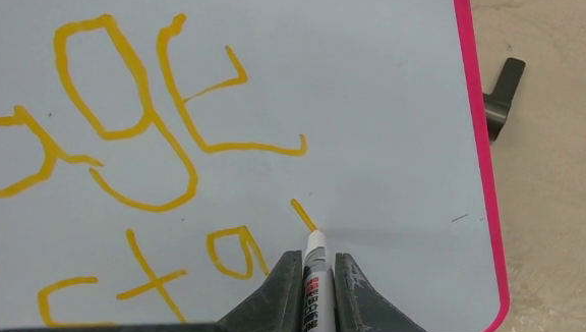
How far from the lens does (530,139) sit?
12.58 inches

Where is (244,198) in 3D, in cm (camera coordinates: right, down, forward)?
(-1.9, 1.3, 18.0)

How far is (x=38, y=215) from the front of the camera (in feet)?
0.542

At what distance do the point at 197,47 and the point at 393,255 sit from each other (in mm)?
129

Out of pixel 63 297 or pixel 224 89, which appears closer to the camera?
pixel 224 89

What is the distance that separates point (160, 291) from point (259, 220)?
0.176ft

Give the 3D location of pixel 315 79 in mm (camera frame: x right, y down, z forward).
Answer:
(9, -31, 162)

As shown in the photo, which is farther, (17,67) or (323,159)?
(323,159)

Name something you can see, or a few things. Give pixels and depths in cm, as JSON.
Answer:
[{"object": "slim marker", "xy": [315, 299], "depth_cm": 11.1}]

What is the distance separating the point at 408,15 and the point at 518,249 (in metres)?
0.208

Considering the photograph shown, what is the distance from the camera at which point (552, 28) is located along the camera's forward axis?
0.351 metres

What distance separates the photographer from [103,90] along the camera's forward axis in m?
0.149

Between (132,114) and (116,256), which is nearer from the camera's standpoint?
(132,114)

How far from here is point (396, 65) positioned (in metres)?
0.165

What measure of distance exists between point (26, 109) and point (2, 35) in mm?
23

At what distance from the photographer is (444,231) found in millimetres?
210

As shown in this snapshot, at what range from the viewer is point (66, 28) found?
139 millimetres

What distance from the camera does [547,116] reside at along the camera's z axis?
0.324 meters
